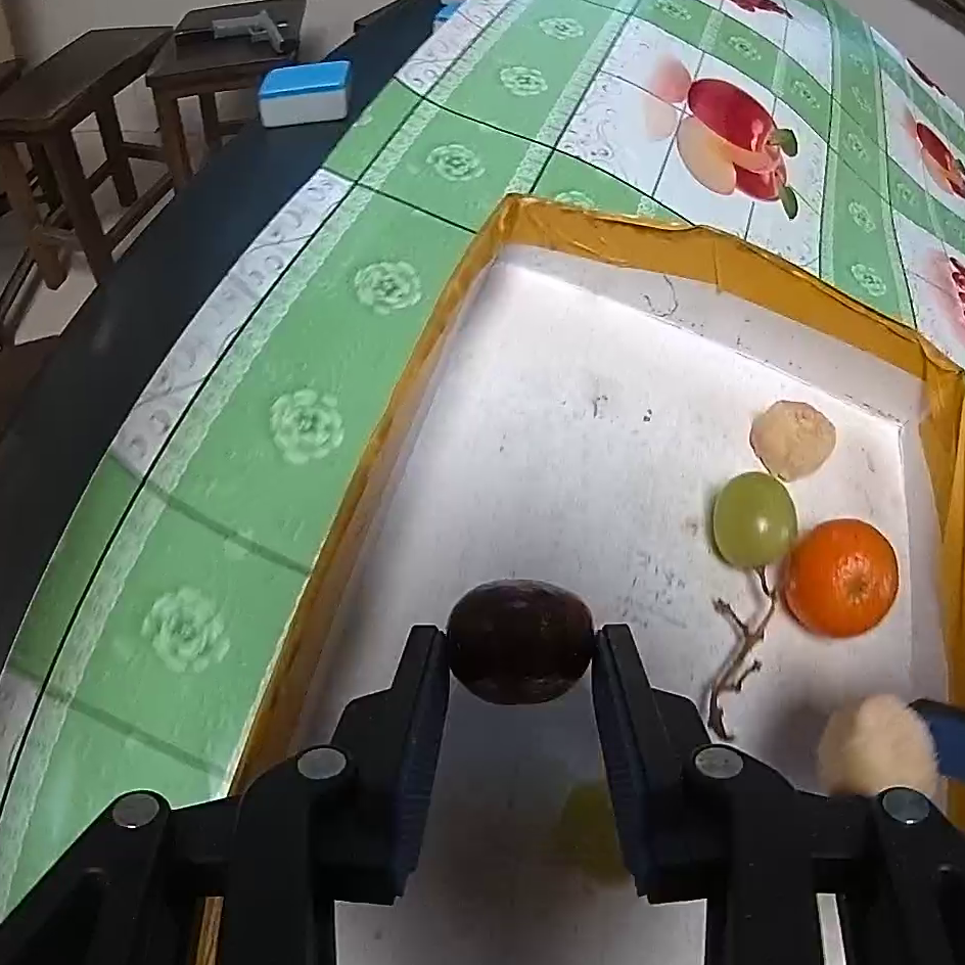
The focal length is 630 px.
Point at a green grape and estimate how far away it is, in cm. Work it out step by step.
Location: (755, 523)
Opposite edges: (754, 472), (754, 567)
Span in the image = 567 - 472 = 95 px
Physical span ~ 2.7 cm
Distance from the camera = focal length * physical span / span in the image = 630 * 2.7 / 95 = 17.9 cm
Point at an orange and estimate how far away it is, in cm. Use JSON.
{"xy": [841, 584], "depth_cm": 15.8}
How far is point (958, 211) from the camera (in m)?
0.362
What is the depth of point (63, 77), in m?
0.739
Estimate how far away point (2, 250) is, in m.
1.066
